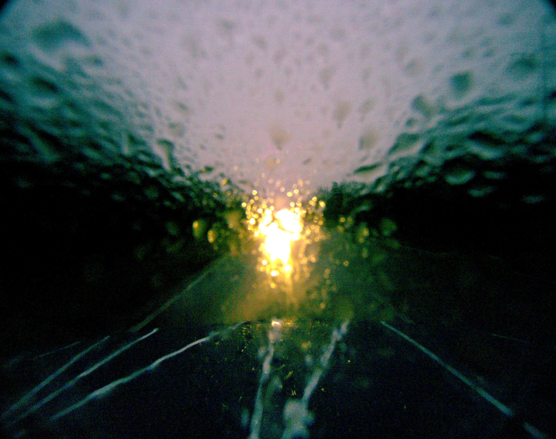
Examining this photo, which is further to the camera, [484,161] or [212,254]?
[484,161]

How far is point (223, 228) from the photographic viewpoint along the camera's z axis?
83.4 ft

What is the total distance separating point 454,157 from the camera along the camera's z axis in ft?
39.7

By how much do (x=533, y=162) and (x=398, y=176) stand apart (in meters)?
10.1

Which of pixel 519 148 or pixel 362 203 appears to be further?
pixel 362 203

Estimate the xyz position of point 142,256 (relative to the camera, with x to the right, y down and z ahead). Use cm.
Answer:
(-673, 185, 1017)

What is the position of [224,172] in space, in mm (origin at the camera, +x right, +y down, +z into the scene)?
(-11444, -10045, 43468)

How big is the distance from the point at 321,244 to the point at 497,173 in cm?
933

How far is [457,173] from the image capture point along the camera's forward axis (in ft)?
39.3

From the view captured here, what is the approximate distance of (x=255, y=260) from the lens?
7958 mm

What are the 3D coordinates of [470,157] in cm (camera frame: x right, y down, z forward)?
(1181, -382, 1254)

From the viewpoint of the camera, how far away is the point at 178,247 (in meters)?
13.4

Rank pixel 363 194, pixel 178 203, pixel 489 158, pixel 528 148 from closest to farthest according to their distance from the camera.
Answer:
1. pixel 528 148
2. pixel 489 158
3. pixel 178 203
4. pixel 363 194

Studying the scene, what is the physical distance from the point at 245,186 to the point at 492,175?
54324mm

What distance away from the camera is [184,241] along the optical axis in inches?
590

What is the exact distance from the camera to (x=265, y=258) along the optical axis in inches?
321

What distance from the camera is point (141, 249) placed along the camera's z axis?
10.4 meters

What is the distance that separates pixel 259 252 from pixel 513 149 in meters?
12.7

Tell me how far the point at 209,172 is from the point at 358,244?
62.4m

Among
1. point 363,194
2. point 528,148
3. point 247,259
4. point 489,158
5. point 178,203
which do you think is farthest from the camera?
point 363,194

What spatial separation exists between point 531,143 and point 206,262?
51.5 feet

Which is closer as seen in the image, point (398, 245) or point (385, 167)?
point (398, 245)

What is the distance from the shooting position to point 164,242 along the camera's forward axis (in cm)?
1246
